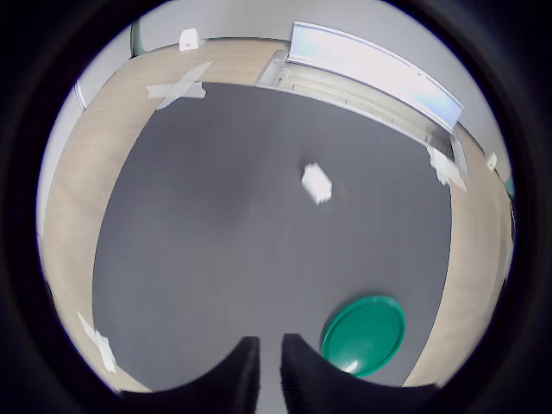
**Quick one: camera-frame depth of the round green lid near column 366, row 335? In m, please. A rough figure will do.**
0.18

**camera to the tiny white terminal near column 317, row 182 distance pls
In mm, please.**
197

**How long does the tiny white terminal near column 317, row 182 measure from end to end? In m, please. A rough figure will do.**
0.03

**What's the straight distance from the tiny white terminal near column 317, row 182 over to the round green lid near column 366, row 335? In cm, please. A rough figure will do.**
14

